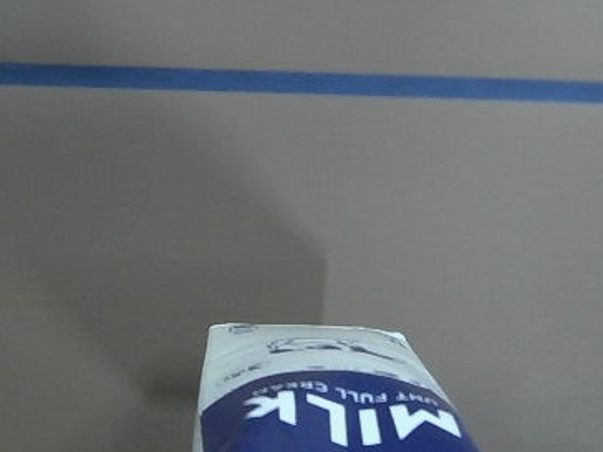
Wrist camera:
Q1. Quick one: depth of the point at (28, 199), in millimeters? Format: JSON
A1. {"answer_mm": 357}

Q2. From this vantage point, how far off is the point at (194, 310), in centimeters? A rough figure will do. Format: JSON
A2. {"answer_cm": 36}

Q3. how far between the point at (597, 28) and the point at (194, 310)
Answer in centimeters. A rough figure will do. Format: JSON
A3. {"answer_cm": 23}

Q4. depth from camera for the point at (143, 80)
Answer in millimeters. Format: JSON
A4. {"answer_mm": 354}

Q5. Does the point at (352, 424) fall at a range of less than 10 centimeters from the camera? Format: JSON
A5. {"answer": false}

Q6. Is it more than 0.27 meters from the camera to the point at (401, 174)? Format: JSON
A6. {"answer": true}

